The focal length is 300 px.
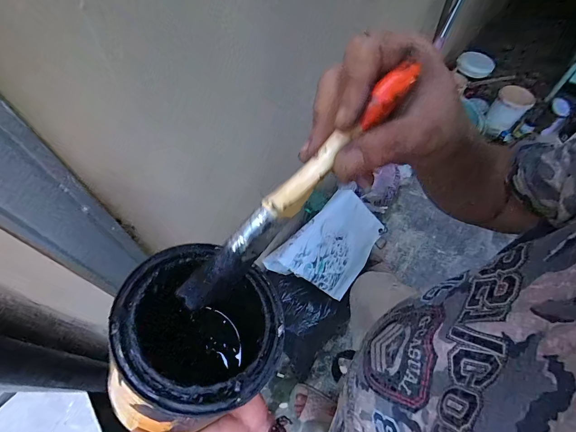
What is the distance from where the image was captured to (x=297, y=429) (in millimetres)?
1069

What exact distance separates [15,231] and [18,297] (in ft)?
0.413

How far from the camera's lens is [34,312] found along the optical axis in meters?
0.370

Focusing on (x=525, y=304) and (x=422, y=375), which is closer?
(x=525, y=304)

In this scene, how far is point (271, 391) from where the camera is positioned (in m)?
1.115

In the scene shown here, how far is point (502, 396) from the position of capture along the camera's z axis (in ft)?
0.605

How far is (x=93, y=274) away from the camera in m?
0.389

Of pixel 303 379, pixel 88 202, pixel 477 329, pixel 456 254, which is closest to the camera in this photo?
pixel 477 329

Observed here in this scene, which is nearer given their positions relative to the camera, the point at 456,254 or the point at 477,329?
the point at 477,329

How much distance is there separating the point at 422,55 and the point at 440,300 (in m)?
0.225

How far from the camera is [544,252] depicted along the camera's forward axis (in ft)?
0.722

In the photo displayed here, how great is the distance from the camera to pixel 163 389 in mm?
165

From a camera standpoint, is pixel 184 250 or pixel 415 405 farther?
pixel 415 405

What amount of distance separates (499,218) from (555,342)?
188 millimetres

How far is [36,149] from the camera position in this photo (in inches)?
10.35

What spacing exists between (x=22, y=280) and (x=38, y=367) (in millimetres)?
101

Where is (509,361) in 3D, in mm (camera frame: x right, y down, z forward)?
(147, 96, 199)

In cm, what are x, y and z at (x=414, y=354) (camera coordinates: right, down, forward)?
(11.5, 12.6, 27.2)

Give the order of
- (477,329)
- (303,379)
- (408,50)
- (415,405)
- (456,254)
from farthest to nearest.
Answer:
(456,254) → (303,379) → (415,405) → (477,329) → (408,50)

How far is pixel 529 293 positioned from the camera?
0.687ft

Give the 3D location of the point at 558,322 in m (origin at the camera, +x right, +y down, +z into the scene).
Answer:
(0.166, 0.065, 0.183)

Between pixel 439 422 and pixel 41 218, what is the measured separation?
392 mm
